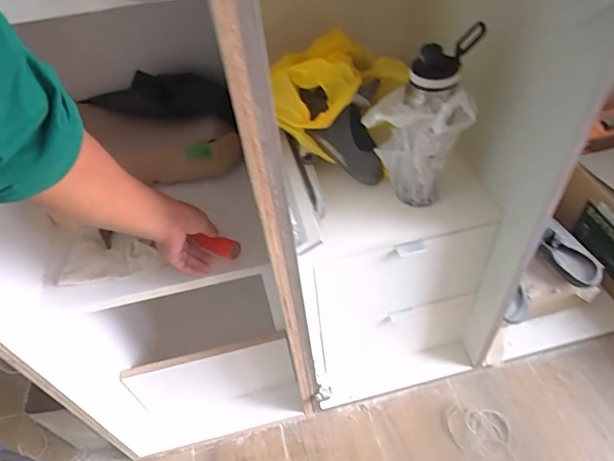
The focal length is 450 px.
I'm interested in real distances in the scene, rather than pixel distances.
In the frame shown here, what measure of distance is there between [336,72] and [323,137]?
12.5 centimetres

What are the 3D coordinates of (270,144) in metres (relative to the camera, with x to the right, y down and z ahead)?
(-0.037, -0.087, 0.454)

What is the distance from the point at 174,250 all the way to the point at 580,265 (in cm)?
89.4

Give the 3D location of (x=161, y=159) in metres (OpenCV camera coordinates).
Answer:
(-0.274, -0.132, 0.837)

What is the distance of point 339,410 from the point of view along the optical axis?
1001 mm

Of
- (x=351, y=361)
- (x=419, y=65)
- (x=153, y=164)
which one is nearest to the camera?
(x=419, y=65)

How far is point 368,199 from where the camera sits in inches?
31.49

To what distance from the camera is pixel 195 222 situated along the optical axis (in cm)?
61.1

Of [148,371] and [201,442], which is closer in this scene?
[148,371]

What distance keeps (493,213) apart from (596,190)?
479 millimetres

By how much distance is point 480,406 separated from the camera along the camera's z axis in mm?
990

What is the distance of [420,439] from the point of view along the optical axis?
37.70 inches

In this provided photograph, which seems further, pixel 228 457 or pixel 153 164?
pixel 228 457

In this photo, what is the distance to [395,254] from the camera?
29.62 inches

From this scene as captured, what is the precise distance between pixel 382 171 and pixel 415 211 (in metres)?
0.090

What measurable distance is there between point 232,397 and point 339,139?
0.608 metres

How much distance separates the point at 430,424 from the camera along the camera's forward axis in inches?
38.43

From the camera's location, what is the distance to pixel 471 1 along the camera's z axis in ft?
2.090

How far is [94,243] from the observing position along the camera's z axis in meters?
0.755

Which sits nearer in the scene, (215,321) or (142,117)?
(142,117)

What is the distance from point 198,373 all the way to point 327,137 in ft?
1.855

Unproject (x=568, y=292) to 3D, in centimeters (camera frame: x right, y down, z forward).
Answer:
(59.6, 14.2, 101.7)

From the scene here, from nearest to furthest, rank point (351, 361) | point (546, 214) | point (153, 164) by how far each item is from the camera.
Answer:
point (546, 214) → point (153, 164) → point (351, 361)
